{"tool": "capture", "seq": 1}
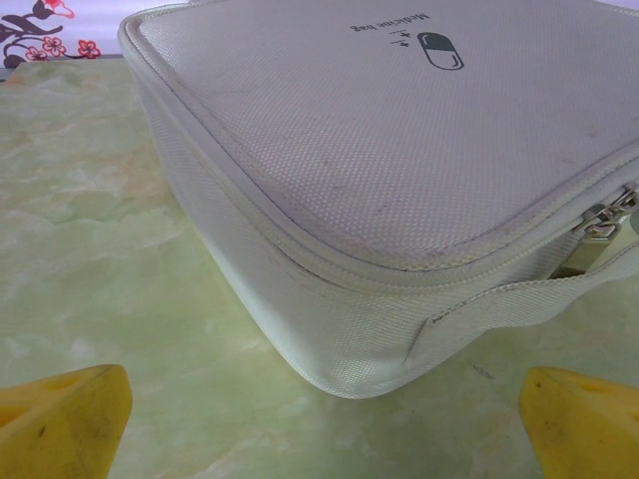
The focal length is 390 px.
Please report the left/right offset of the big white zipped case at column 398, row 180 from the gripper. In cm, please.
2.1cm right
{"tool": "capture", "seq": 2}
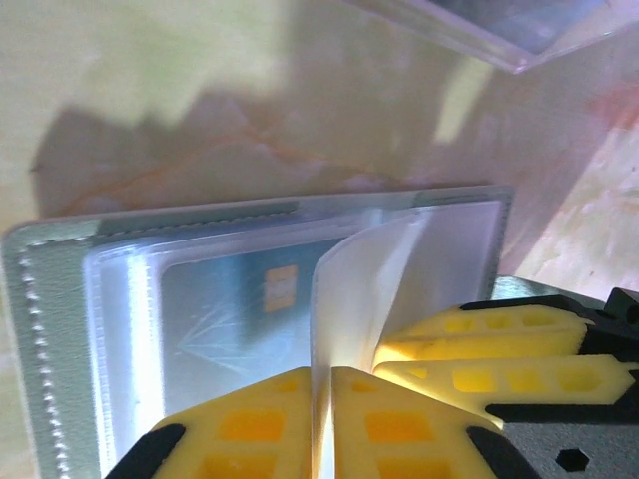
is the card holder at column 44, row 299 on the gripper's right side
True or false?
False
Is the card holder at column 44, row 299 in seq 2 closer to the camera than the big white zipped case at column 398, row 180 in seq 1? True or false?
True
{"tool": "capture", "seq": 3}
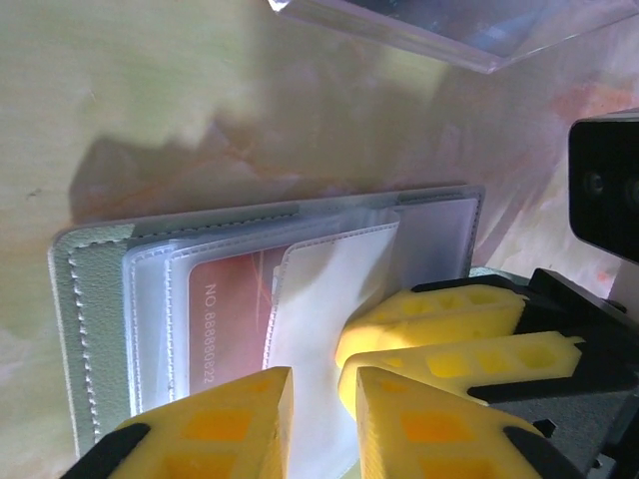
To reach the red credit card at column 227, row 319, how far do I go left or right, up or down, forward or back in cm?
2.5cm left, 0.6cm up, 0.8cm forward
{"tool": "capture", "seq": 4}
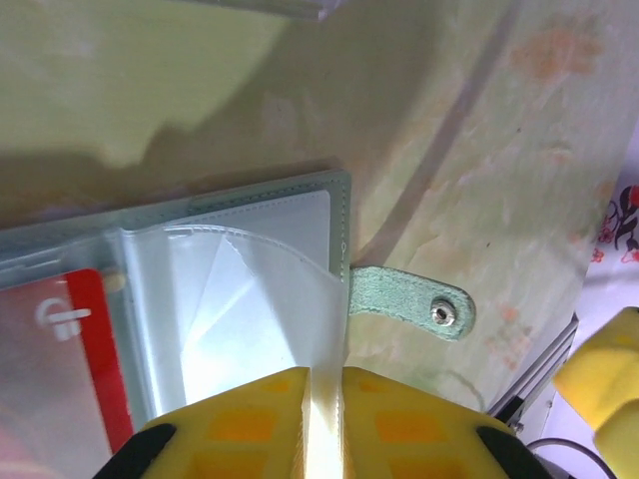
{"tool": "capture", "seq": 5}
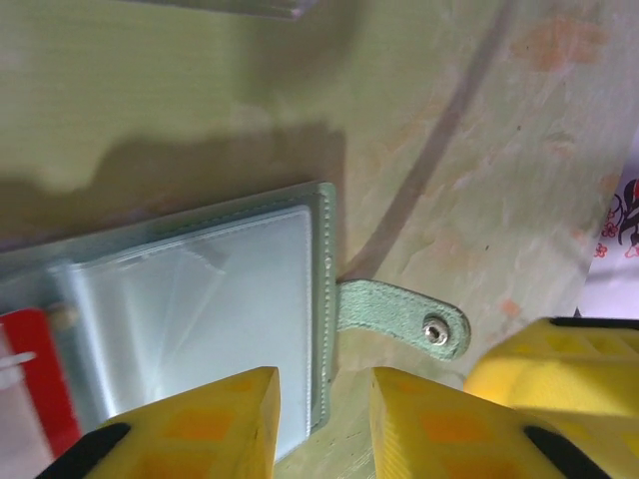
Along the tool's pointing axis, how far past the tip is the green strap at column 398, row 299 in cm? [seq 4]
Approximately 5.7cm
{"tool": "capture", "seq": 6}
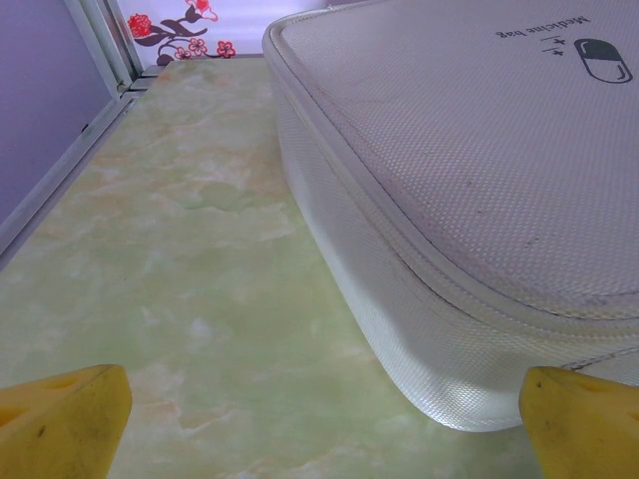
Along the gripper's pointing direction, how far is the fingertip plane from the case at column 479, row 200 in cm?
Approximately 3.4cm
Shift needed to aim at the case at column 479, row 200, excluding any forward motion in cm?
4.3cm right, 2.8cm up
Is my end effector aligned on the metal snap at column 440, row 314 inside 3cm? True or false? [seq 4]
False
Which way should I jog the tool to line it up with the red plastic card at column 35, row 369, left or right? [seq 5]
Left
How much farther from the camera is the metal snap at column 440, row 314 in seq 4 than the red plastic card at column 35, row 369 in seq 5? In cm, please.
7.2cm
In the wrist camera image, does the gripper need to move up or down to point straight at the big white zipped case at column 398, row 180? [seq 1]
Up
